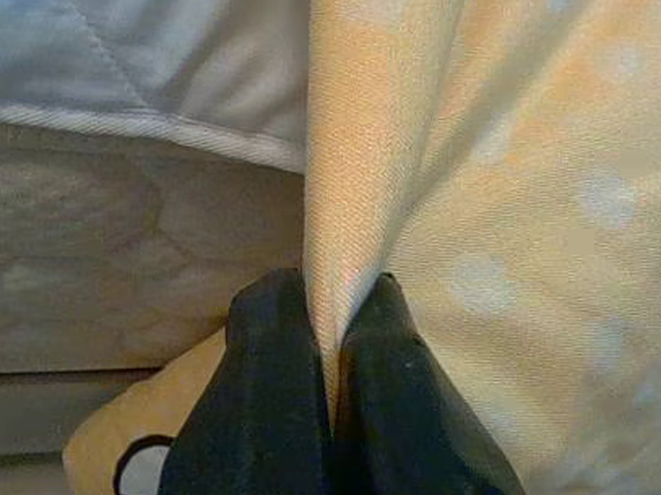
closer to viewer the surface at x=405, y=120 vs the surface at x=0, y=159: the surface at x=405, y=120
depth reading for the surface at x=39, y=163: 21 cm
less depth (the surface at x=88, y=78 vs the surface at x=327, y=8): the surface at x=327, y=8
